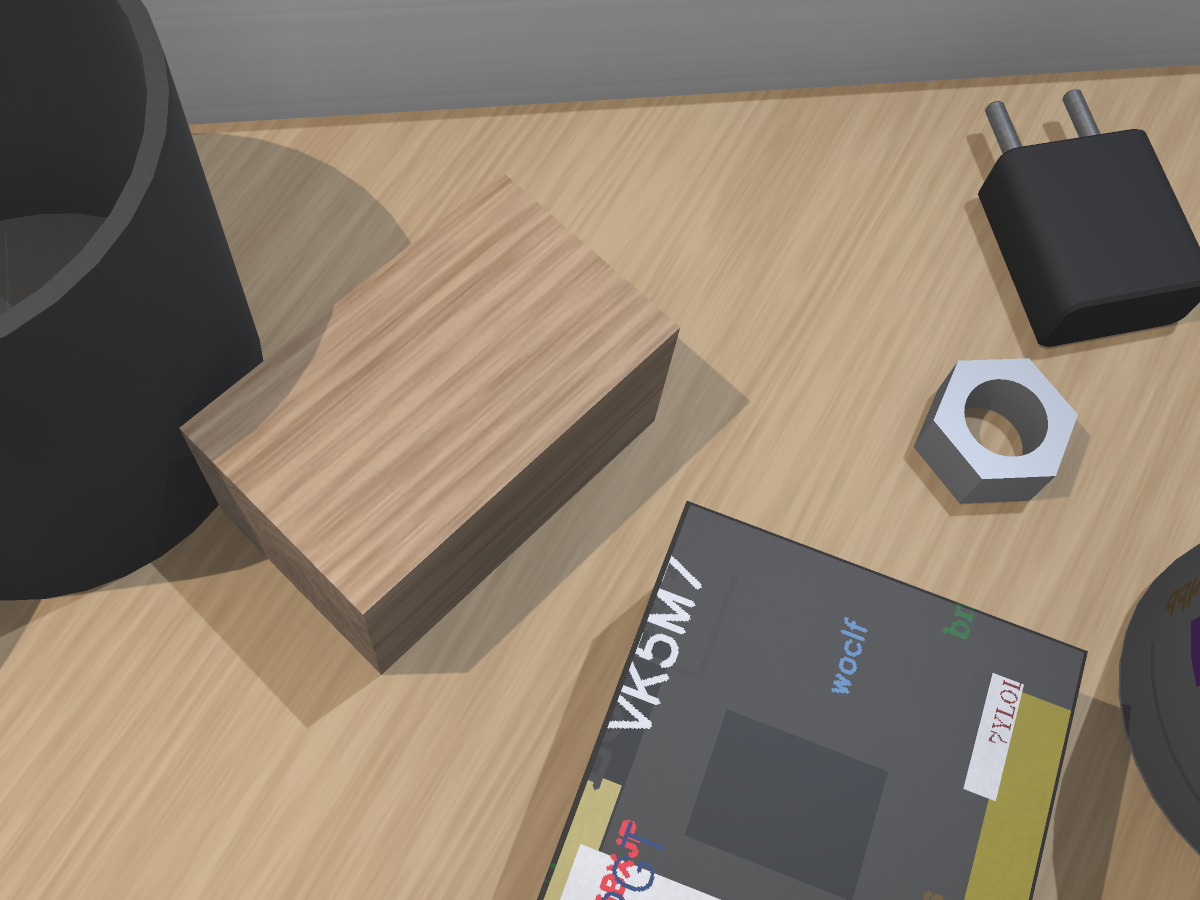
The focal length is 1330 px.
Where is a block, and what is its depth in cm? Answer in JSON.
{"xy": [435, 417], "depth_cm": 22.4}
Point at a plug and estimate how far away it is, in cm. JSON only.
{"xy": [1090, 230], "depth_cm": 27.5}
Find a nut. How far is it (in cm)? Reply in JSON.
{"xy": [1016, 404], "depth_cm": 27.1}
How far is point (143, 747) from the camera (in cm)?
23.7
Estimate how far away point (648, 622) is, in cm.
20.5
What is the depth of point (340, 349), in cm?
22.8
